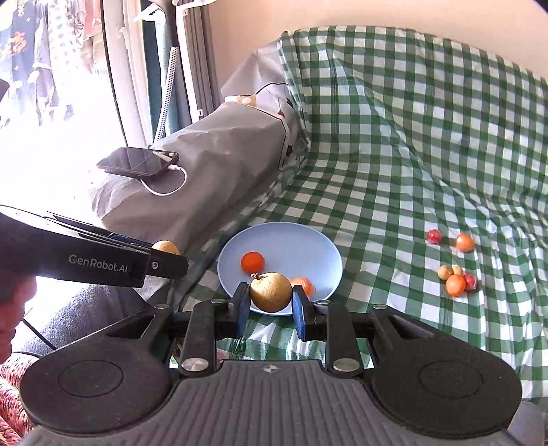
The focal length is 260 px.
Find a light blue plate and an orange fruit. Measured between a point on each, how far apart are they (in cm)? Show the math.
Light blue plate: at (294, 249), depth ≈ 44.4 cm
Orange fruit: at (252, 262), depth ≈ 39.9 cm
Offset in the image plane ≈ 7.1 cm
Depth offset = 44.4 - 39.9 = 4.5 cm
Straight-line distance = √(offset in the image plane² + depth offset²) = √(7.1² + 4.5²) = 8.4 cm
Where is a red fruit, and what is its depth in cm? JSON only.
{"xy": [432, 236], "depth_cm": 43.9}
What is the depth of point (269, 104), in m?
0.676
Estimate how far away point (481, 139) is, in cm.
50.1
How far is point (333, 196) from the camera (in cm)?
58.4
